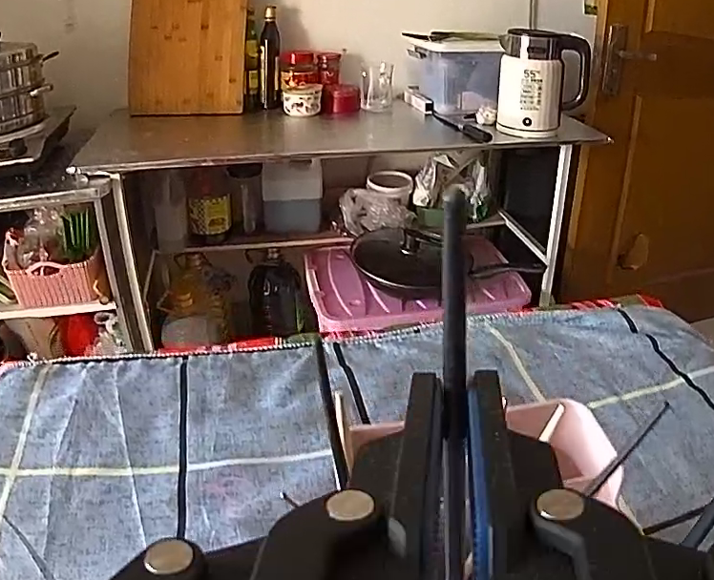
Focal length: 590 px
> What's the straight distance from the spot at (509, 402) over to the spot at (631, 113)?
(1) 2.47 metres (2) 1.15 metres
(2)
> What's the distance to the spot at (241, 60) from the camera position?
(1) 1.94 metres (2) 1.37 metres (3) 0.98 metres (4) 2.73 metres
(2)
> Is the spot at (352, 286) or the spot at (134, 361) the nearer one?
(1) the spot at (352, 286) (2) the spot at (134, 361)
(2)
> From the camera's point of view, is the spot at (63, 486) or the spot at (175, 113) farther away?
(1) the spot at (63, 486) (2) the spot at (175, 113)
(2)
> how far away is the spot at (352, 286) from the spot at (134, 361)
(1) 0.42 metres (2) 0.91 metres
(2)
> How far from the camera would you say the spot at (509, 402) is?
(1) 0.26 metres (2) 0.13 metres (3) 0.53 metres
(3)
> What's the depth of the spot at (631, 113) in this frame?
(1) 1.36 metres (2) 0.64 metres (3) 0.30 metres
(1)
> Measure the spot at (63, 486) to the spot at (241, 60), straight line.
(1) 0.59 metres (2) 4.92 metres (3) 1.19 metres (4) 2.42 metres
(3)
